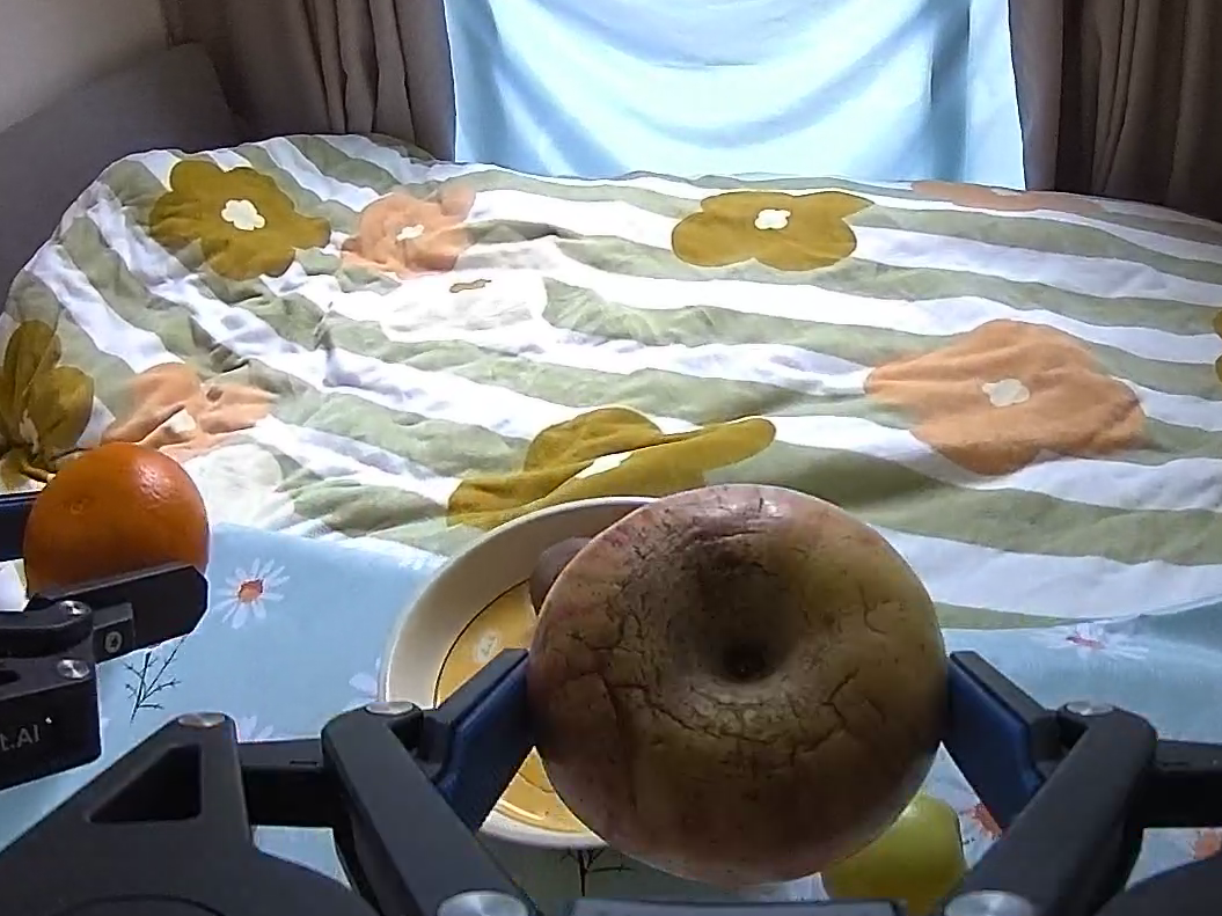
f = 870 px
Could you tell me whether the wrinkled brown apple near (738, 669) would fit into a gap 100 millimetres wide?
Answer:
Yes
I'd like the distance from the camera to the flowered quilt. Answer in mm. Tell me briefly.
Answer:
823 millimetres, roughly.
Tell me the distance from the camera to the wrinkled brown apple near (738, 669). Answer in mm. Tell me briefly.
Answer:
It's about 119 millimetres away.
